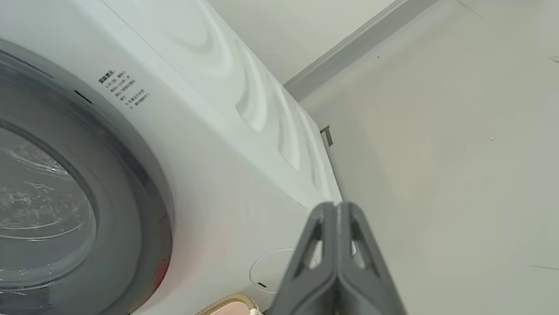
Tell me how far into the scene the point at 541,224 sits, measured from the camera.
Approx. 18.8 inches
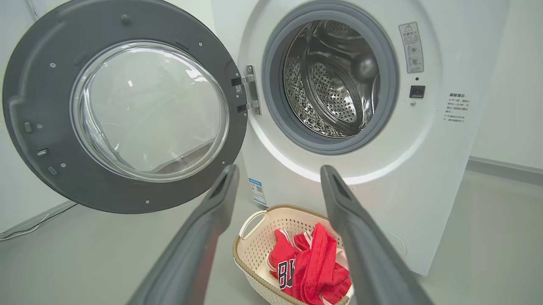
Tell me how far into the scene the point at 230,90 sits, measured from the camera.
Approx. 20.7 inches
